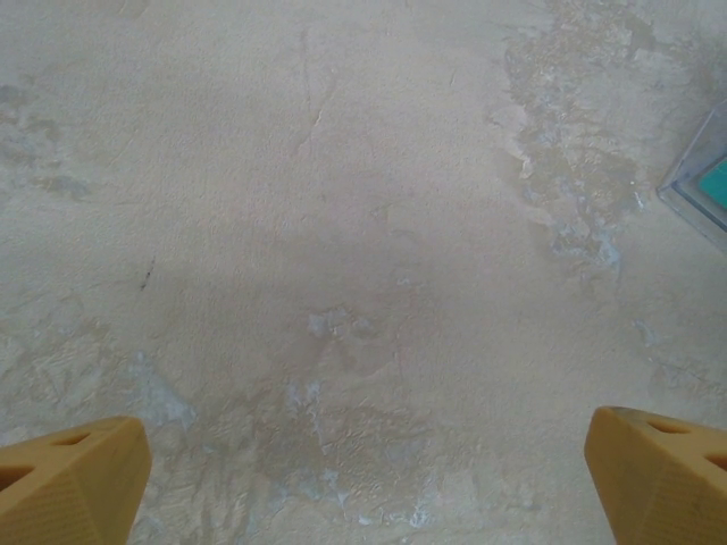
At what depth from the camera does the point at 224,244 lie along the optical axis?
7.59 inches

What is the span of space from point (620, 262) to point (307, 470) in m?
0.188

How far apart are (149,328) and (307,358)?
0.064 m

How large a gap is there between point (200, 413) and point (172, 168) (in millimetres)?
109

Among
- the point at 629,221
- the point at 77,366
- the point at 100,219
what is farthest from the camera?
the point at 629,221

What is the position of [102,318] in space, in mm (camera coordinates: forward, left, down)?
(173, 101, 19)

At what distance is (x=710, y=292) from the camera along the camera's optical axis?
0.237 meters

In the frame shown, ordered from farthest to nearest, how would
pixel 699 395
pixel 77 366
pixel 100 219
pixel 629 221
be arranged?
pixel 629 221, pixel 699 395, pixel 100 219, pixel 77 366

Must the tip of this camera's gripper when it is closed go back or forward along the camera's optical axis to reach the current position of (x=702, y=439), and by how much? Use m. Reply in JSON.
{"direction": "back", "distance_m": 0.022}

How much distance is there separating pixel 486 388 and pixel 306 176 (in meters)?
0.128

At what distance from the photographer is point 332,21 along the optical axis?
25.1 centimetres

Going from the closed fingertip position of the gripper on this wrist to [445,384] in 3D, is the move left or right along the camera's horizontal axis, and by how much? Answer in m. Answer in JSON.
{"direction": "right", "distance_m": 0.037}

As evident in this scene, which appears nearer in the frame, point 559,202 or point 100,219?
point 100,219

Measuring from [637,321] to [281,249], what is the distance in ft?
0.592

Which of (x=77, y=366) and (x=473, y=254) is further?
(x=473, y=254)

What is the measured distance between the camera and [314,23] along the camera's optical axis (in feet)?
0.813

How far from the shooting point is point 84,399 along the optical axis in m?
0.162

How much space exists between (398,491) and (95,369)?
0.125m

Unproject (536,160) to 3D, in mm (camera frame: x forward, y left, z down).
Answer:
(245, -99, -61)

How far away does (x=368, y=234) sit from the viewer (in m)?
0.208

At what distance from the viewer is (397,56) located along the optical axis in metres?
0.251

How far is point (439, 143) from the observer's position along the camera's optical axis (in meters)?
0.235

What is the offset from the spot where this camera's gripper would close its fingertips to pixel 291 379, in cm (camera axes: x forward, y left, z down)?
(8.5, 2.8, 1.0)

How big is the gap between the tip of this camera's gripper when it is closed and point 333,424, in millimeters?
87

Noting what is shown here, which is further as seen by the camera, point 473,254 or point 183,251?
point 473,254

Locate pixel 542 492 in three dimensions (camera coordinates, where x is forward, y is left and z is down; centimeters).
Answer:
(18.3, -7.6, 9.3)

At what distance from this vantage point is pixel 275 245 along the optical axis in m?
0.197
